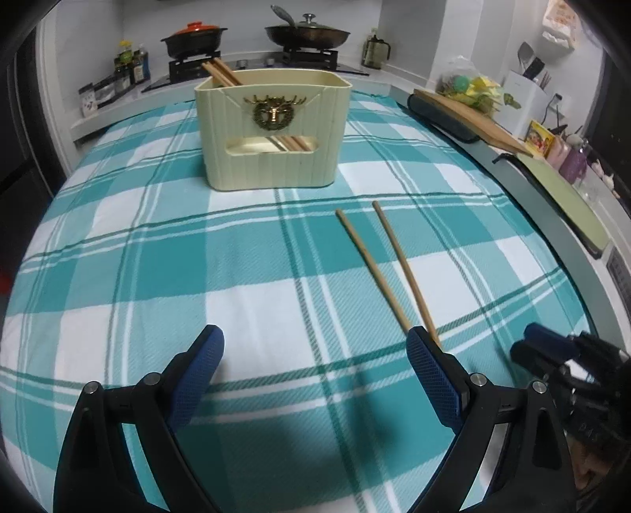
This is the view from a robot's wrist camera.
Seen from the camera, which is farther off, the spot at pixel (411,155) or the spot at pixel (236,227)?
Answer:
The spot at pixel (411,155).
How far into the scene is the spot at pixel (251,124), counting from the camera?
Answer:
20.4 cm.
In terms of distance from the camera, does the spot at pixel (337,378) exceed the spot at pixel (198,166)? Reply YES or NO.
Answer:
NO.
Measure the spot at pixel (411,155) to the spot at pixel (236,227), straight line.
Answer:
31.7 cm.
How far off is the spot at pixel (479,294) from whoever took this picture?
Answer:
20.7 cm.
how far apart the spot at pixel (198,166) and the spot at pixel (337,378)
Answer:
30.9 cm.
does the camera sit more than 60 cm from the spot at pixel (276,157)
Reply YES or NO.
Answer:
NO.
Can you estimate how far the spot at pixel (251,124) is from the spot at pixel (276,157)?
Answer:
4.7 cm.
